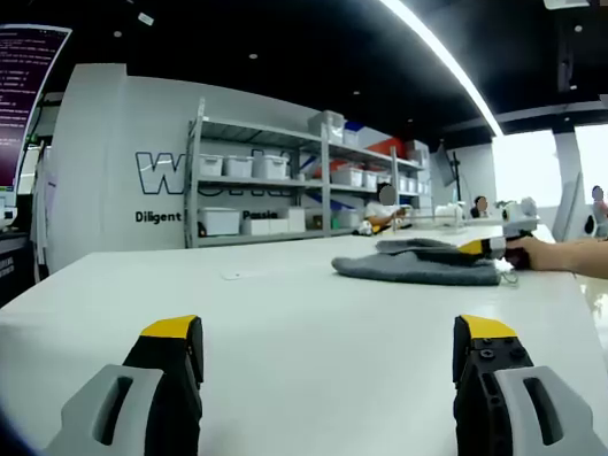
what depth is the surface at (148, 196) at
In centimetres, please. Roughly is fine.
222

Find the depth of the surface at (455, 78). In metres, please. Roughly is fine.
2.61

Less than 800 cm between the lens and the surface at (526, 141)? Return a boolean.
True

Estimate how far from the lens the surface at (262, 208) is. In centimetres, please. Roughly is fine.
305

